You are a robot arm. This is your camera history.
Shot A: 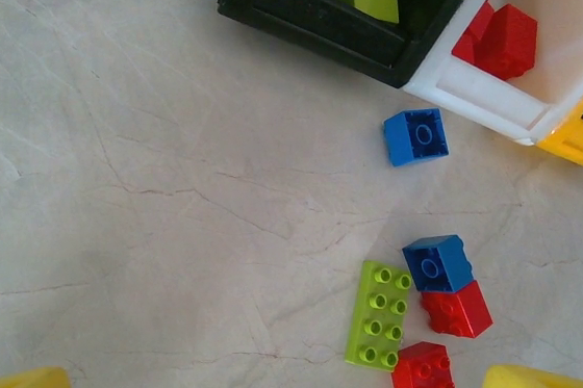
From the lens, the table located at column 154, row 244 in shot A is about 21.1 cm away.
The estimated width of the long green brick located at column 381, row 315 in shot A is 3.3 cm.
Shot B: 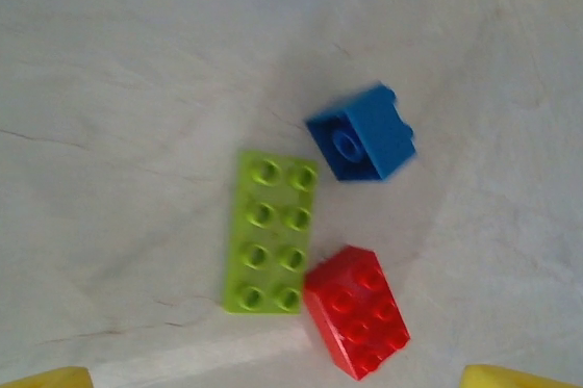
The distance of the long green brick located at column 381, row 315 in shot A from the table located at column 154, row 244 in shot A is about 14.1 cm.
